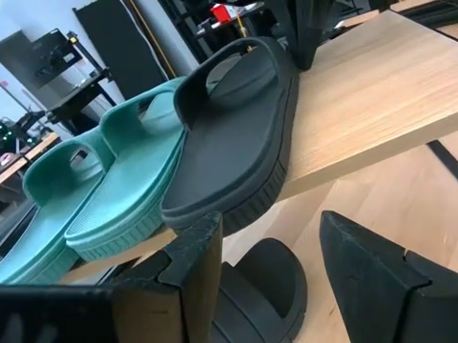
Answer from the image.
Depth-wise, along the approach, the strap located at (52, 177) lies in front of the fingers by 20.8 centimetres.
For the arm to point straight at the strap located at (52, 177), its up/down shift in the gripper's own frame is 5.9 centimetres down.
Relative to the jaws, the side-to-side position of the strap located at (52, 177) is 20.6 centimetres to the left.
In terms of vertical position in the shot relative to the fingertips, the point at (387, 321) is further down.
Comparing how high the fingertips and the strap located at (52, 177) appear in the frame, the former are lower.
